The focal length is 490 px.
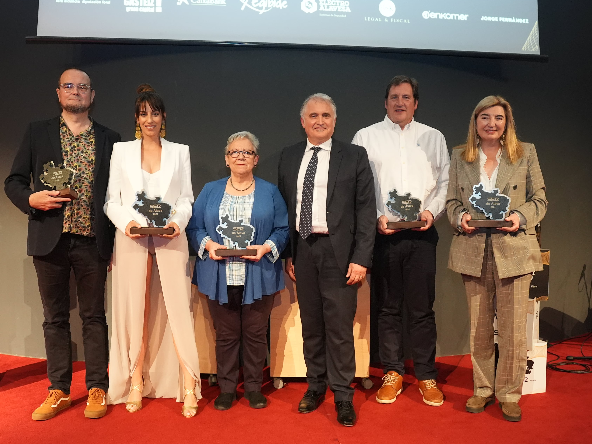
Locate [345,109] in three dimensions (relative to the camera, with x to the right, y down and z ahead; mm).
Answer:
(404, -922, 3995)

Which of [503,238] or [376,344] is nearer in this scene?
[503,238]

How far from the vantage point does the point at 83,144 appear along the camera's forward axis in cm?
290

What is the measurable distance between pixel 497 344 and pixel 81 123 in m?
2.96

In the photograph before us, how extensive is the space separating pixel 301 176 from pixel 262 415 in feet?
4.70

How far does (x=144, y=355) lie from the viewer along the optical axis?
3017 mm

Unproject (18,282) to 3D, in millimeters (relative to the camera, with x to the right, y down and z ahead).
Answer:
(-2263, 495, 3926)

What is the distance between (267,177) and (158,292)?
4.55 feet

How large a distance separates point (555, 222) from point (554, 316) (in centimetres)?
86

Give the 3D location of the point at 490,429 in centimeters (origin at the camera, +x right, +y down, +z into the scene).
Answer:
(106, 113, 265)

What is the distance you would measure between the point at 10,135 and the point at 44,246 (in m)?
1.65

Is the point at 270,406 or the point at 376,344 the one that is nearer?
the point at 270,406

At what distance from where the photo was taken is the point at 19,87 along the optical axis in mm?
3861

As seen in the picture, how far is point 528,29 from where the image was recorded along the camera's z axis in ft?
13.7

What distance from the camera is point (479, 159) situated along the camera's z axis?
293 cm

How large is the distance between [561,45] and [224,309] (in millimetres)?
3767

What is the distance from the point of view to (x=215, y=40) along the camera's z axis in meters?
3.82

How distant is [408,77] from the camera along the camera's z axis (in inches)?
125

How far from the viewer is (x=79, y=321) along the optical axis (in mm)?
3919

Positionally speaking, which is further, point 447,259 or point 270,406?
point 447,259

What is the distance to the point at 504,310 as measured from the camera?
9.37 ft
